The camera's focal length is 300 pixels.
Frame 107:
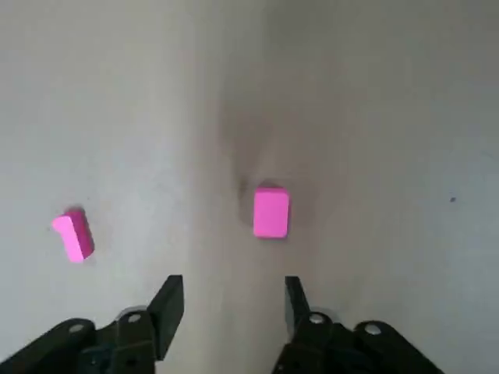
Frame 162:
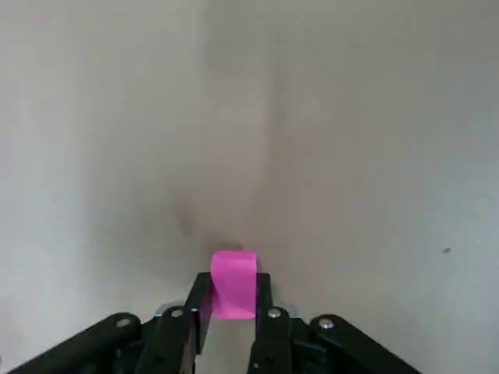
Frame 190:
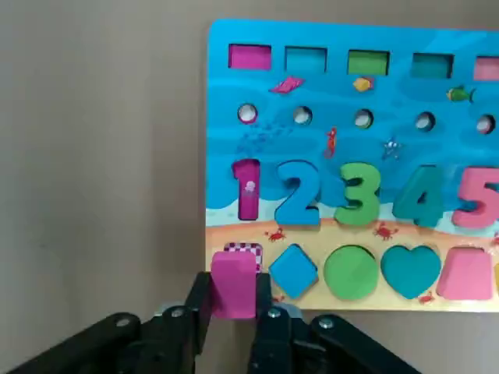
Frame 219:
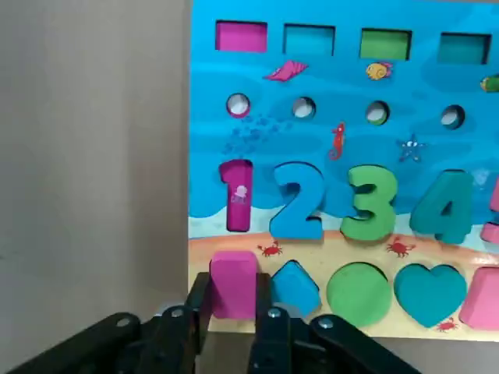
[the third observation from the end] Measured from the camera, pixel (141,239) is 17.3 cm away.
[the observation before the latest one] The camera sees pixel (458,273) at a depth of 20.8 cm.
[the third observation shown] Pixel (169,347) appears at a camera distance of 8.3 cm.
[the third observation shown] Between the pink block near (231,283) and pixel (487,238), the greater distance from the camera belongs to pixel (487,238).
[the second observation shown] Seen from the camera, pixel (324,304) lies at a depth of 18.0 cm.
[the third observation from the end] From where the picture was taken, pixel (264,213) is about 17.2 cm away.
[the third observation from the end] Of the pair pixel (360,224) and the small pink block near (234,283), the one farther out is pixel (360,224).
